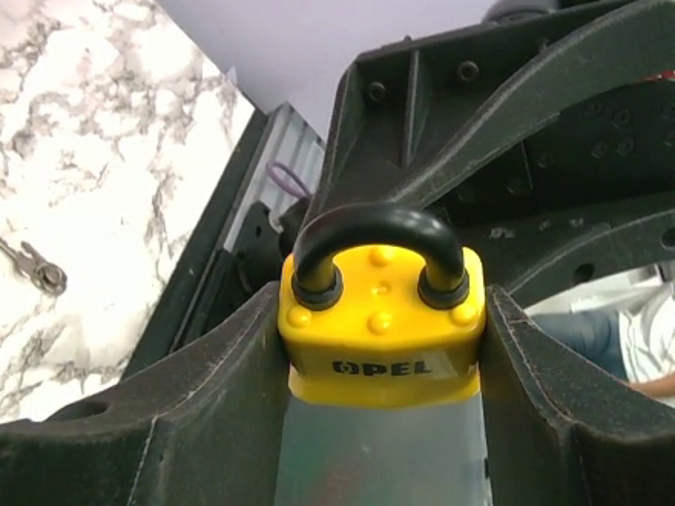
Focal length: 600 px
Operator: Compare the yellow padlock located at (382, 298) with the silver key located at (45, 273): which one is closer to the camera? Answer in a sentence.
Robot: The closer one is the yellow padlock.
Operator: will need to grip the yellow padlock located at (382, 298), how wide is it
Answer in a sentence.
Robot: I'd say 1.7 in.
